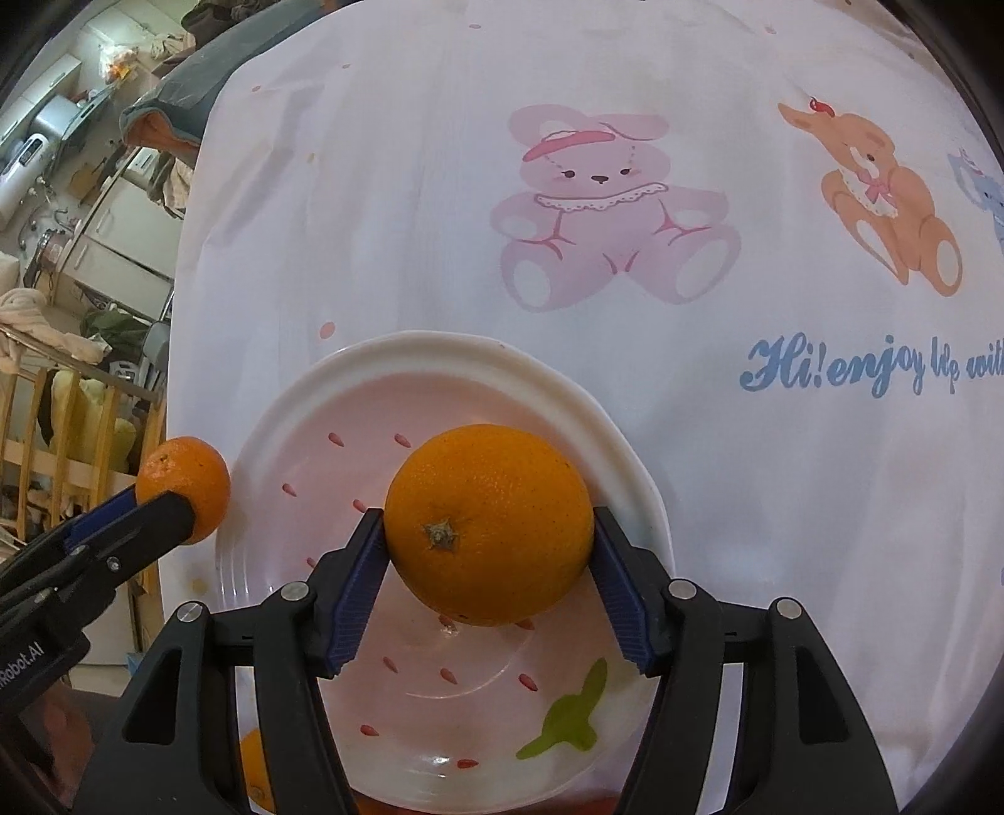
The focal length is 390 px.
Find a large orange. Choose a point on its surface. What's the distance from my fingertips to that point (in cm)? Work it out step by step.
Where the fingertips would meet: pixel (490, 523), depth ≈ 12.9 cm
Large orange: pixel (486, 510), depth ≈ 8.9 cm
Forward = object depth - fingertip depth = 8.9 - 12.9 = -4.0 cm
Right of the fingertips ≈ -0.1 cm
Down from the fingertips ≈ -1.5 cm
Distance = sqrt(forward^2 + right^2 + down^2) = sqrt((-4.0)^2 + (-0.1)^2 + (-1.5)^2) = 4.3 cm
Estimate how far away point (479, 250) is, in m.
0.170
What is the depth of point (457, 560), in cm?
8.7
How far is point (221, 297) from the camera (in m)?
0.219
